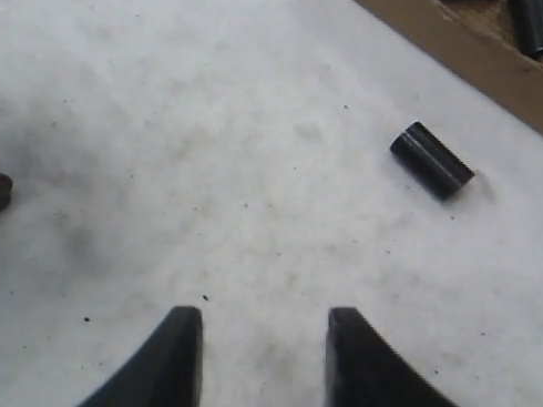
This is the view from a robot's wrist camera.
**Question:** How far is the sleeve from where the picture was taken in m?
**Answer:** Roughly 0.231 m

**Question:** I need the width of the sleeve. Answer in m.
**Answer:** Roughly 0.018 m

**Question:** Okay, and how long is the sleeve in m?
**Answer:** Roughly 0.034 m

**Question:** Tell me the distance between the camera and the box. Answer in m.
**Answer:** Roughly 0.244 m

